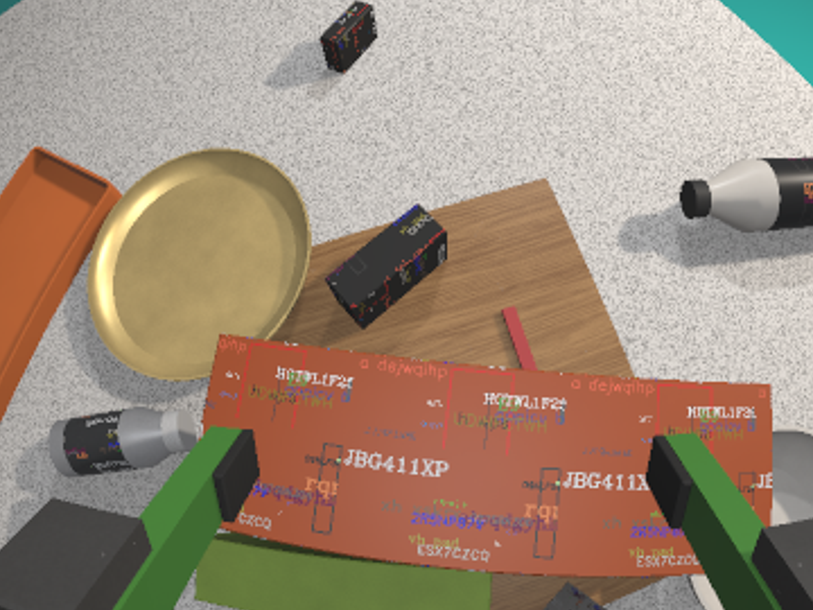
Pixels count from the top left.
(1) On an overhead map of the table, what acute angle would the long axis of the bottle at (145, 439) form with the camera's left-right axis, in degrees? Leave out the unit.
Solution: 12
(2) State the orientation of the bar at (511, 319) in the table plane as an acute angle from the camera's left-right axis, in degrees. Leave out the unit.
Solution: 75
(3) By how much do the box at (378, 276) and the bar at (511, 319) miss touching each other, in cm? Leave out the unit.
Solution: 5.7
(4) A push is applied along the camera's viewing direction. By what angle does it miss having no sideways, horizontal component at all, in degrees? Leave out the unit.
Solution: 20
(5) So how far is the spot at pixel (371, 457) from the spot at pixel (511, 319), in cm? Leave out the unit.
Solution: 19.6
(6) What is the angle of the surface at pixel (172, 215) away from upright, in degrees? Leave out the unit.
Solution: 90
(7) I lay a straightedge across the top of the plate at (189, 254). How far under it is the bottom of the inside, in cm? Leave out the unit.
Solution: 1.6
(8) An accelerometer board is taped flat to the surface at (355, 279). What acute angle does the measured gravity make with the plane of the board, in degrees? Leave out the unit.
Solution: 90
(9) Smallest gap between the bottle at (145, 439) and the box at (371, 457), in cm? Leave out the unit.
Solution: 7.0
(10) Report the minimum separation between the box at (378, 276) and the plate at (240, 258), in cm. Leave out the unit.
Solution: 2.2
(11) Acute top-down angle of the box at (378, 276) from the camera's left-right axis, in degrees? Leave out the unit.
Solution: 41
